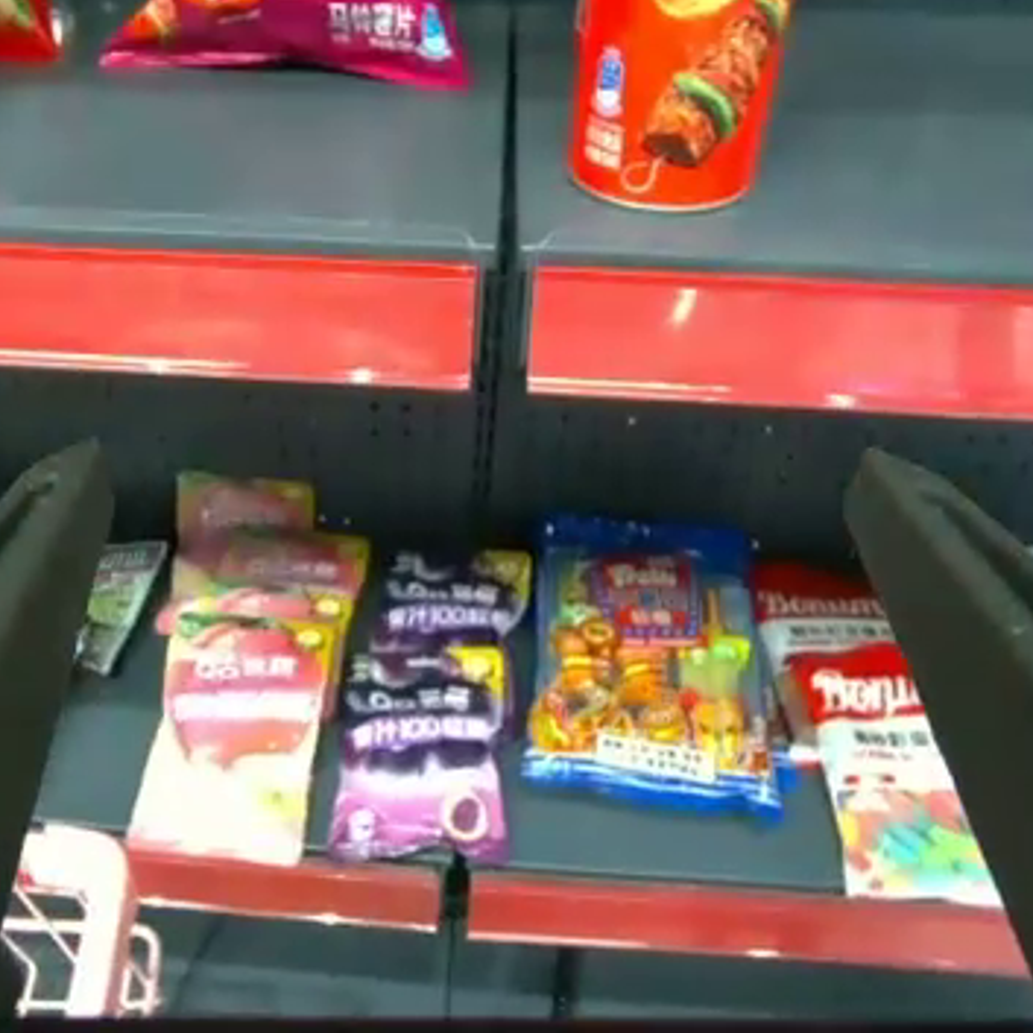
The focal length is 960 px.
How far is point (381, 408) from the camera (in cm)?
70.4
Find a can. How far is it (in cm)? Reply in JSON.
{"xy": [680, 36], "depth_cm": 28.8}
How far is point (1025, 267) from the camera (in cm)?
28.1
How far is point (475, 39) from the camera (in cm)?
45.8
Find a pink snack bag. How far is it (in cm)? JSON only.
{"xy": [352, 24], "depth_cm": 41.0}
